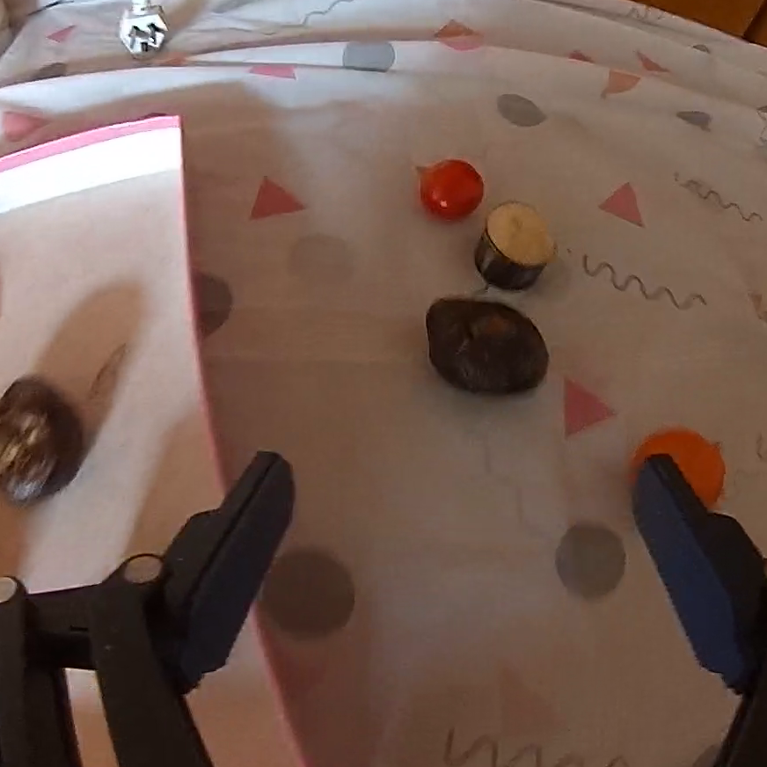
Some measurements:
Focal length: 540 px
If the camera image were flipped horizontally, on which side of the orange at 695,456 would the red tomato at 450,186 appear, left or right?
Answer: Right.
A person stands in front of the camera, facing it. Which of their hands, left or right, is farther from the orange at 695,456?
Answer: Right.
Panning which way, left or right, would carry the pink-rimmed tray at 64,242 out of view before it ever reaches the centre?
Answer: Right.
